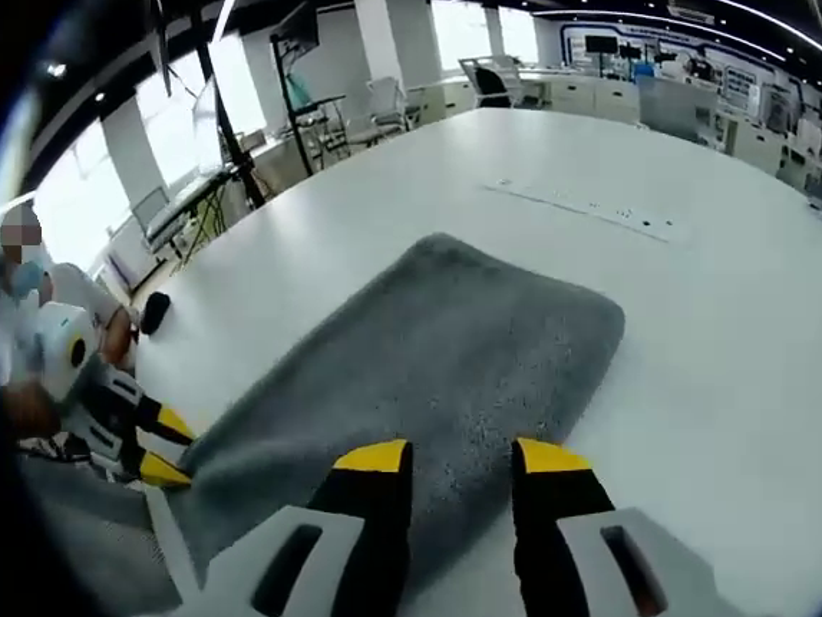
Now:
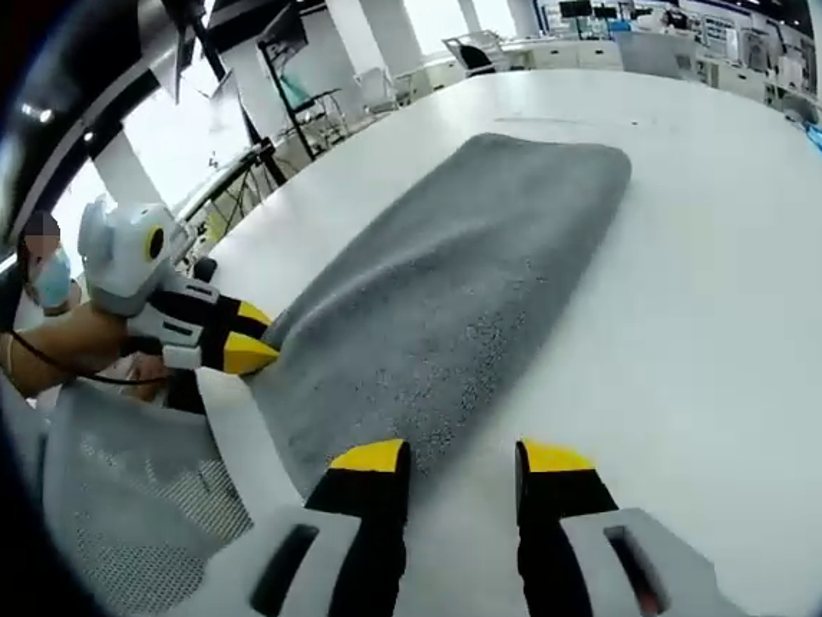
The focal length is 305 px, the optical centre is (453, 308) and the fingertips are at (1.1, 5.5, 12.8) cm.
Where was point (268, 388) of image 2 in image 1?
[185, 521]
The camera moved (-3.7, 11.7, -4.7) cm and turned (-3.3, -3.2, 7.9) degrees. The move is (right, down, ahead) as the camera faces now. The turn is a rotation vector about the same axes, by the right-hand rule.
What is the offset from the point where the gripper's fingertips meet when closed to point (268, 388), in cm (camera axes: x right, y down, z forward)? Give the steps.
In image 1: (185, 521)
Lens distortion: too large to triangulate
Estimated depth ~ 18.1 cm
Right of the camera ~ -13.1 cm
Down from the camera ~ 5.7 cm
From the fingertips = (right, down, depth) - fingertips = (-13.1, 5.7, 18.1) - (1.1, 5.5, 12.8) = (-14.2, 0.2, 5.3) cm
Would closing now pinch that exact spot? no
